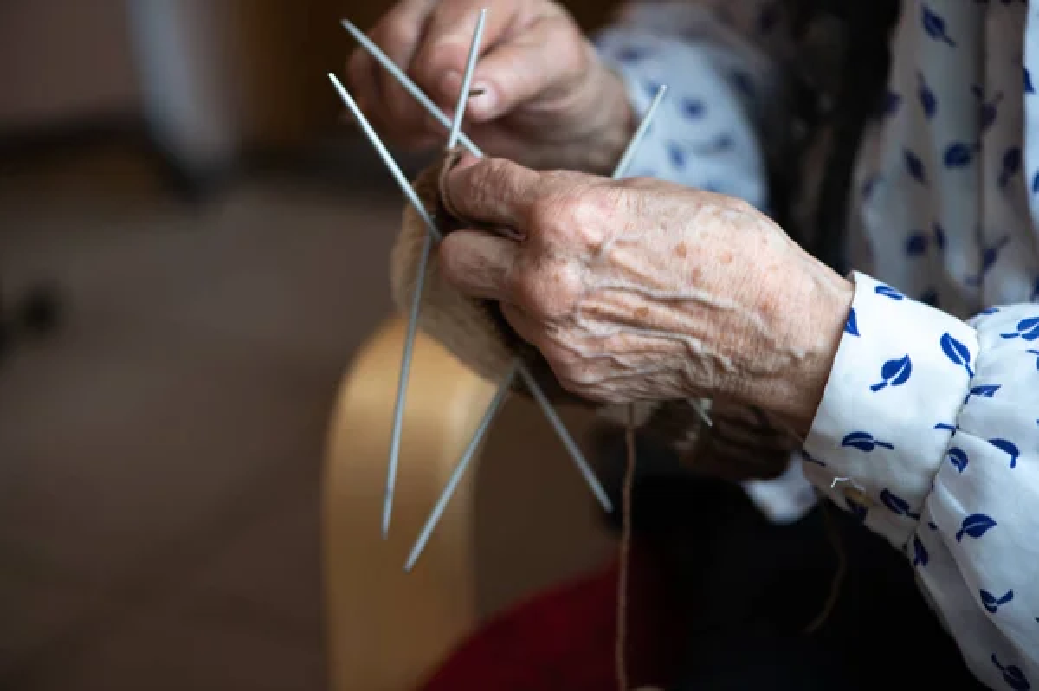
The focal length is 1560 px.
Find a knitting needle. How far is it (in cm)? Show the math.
Position in the image: (419, 300)
Edge pixels: (383, 534), (482, 14)
Apparent span = √((482 - 383)² + (534 - 14)²) = 529 px
Real span ≈ 19.6 cm
Distance from the camera = focal length × real span / apparent span = 1560 × 19.6 / 529 = 57.8 cm
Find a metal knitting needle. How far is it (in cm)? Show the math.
Position in the image: (513, 368)
Edge pixels: (409, 570), (664, 87)
Apparent span = √((664 - 409)² + (570 - 87)²) = 546 px
Real span ≈ 20.9 cm
Distance from the camera = focal length × real span / apparent span = 1560 × 20.9 / 546 = 59.7 cm
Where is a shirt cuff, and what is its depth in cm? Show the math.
Position in the image: (890, 407)
Edge pixels: (866, 525), (911, 300)
Apparent span = √((911 - 866)² + (525 - 300)²) = 229 px
Real span ≈ 8.0 cm
Distance from the camera = focal length × real span / apparent span = 1560 × 8.0 / 229 = 54.5 cm
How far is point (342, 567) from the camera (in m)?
0.725
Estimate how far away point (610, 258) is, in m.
0.537
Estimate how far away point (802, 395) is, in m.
0.557
